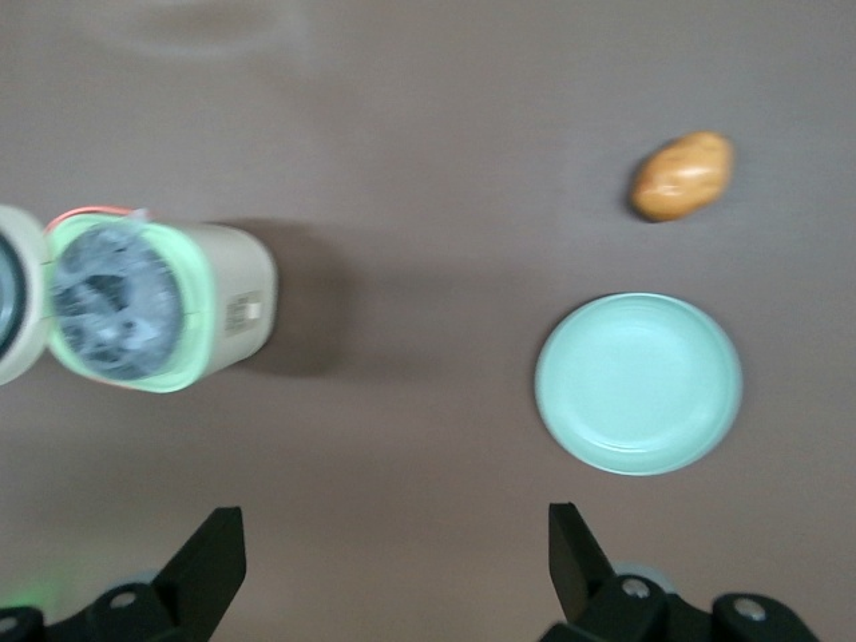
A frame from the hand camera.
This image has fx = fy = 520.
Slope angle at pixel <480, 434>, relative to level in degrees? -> 0 deg.
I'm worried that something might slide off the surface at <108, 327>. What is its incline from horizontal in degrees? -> 4 deg.
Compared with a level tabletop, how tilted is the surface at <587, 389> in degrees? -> 2 deg.
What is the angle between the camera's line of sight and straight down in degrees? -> 15 deg.
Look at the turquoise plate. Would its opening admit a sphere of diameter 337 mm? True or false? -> False.
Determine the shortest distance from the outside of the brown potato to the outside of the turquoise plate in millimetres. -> 74 mm.
